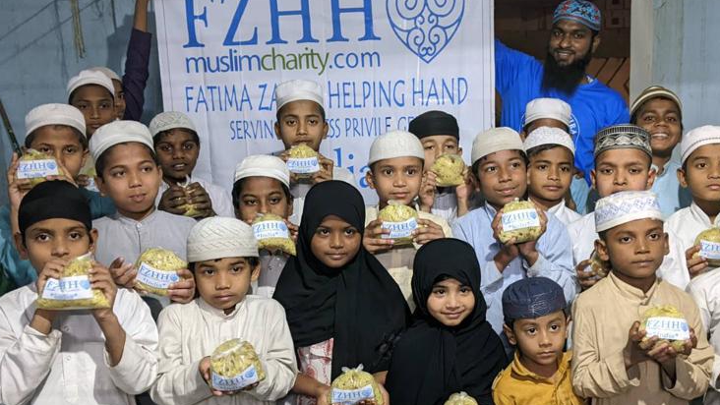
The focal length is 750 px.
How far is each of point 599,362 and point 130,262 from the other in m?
2.34

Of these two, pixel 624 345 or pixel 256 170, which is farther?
pixel 256 170

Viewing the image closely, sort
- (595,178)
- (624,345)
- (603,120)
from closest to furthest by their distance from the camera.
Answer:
1. (624,345)
2. (595,178)
3. (603,120)

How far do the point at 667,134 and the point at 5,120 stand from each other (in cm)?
531

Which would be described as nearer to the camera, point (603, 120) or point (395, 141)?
point (395, 141)

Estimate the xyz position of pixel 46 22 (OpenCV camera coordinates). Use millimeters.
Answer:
(-2736, -1578, 6677)

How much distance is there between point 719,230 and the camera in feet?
11.5

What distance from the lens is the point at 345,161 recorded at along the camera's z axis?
6.01 m

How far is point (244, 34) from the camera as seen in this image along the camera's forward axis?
19.3 ft

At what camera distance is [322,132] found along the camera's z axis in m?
4.82

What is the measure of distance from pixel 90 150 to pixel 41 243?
1.38 metres

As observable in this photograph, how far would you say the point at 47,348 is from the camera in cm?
298

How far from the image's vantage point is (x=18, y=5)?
6647mm

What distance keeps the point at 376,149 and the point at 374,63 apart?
185 centimetres

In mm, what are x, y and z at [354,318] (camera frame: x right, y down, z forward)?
(-24, 544, 3507)

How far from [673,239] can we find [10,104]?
18.7ft

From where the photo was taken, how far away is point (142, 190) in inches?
151

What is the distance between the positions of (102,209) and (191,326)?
1439 millimetres

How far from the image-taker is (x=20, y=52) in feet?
22.1

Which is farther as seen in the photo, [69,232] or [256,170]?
[256,170]

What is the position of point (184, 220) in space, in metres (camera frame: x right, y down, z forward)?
(-0.93, 0.10, 4.01)

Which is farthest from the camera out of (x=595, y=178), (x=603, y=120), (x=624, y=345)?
(x=603, y=120)

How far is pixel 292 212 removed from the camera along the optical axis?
14.5 feet
